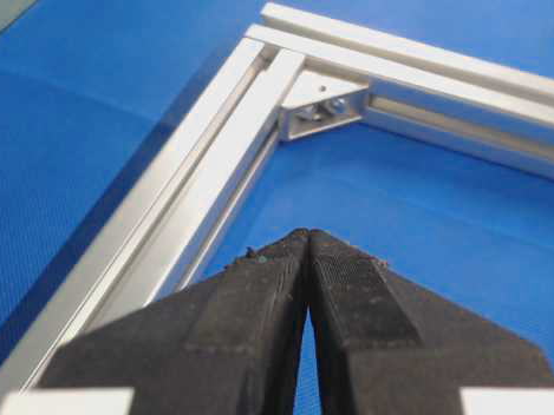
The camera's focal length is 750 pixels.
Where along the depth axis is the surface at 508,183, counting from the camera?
12.2 inches
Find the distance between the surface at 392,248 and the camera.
11.1 inches
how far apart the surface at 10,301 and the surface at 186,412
8.3 inches
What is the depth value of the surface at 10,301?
10.2 inches
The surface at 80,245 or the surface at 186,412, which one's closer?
the surface at 186,412
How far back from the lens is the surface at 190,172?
10.8 inches
